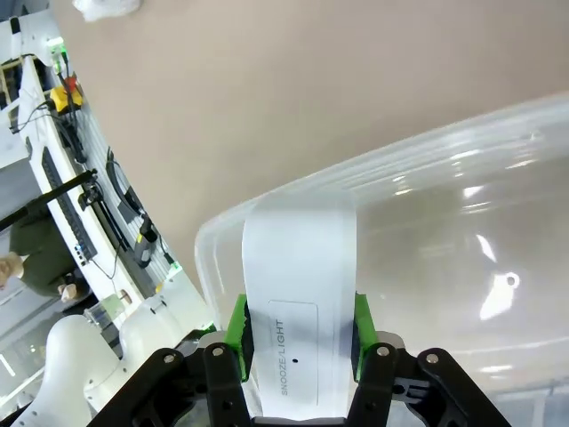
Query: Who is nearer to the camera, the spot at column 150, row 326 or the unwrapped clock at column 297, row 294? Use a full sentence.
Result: Measured from the camera, the closer of the spot at column 150, row 326 and the unwrapped clock at column 297, row 294 is the unwrapped clock at column 297, row 294.
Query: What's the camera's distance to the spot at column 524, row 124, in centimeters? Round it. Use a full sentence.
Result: The distance from the camera to the spot at column 524, row 124 is 16 centimeters.
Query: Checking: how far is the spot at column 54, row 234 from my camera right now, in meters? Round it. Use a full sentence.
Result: In this image, the depth of the spot at column 54, row 234 is roughly 1.46 meters.
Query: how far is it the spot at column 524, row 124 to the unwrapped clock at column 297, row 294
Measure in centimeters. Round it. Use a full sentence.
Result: Between the spot at column 524, row 124 and the unwrapped clock at column 297, row 294, the distance is 18 centimeters.
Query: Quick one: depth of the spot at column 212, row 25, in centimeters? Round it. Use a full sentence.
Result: The range from the camera to the spot at column 212, row 25 is 26 centimeters.
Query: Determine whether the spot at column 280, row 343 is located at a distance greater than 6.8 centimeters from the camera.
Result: yep
